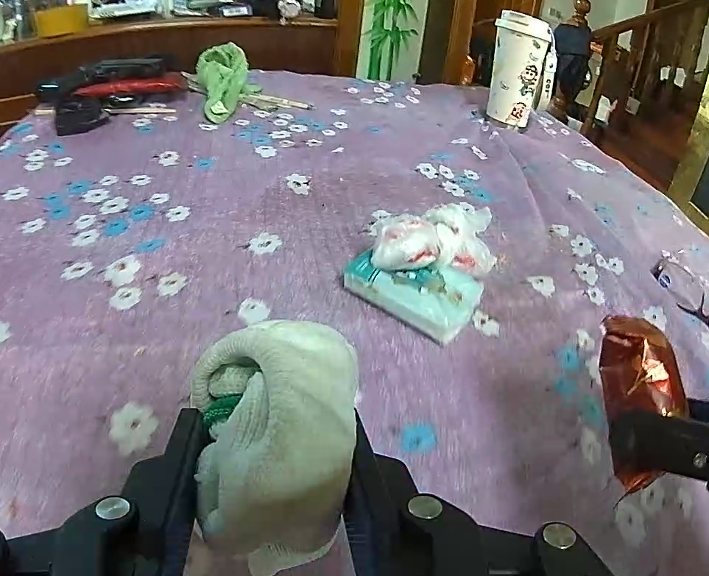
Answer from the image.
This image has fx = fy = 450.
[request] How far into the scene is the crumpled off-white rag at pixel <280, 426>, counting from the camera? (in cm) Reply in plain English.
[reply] From the viewpoint of this photo, the crumpled off-white rag at pixel <280, 426> is 8.2 cm away.
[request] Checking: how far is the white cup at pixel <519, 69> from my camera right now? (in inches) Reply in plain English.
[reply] The distance from the camera to the white cup at pixel <519, 69> is 23.4 in.
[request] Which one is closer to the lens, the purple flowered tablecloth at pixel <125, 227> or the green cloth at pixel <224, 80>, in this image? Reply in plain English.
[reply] Measured from the camera, the closer of the purple flowered tablecloth at pixel <125, 227> and the green cloth at pixel <224, 80> is the purple flowered tablecloth.
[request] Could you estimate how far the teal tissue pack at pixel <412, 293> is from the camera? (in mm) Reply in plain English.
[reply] The distance between the lens and the teal tissue pack at pixel <412, 293> is 262 mm.
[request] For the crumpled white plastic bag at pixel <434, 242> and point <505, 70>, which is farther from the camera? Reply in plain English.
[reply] As for the crumpled white plastic bag at pixel <434, 242> and point <505, 70>, the farther away is point <505, 70>.
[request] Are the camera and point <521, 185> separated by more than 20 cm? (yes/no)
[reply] Yes.
